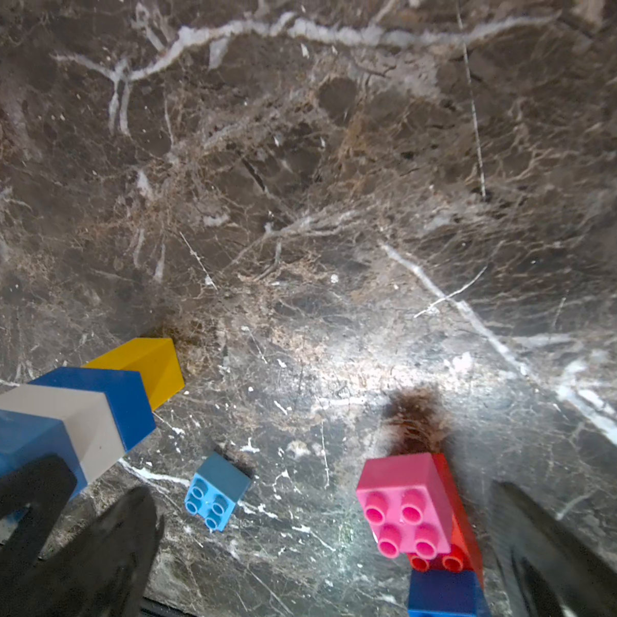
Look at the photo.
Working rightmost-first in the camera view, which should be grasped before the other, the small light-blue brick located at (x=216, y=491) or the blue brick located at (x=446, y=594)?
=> The blue brick
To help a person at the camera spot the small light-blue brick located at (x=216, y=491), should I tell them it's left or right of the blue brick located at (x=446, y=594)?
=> Left
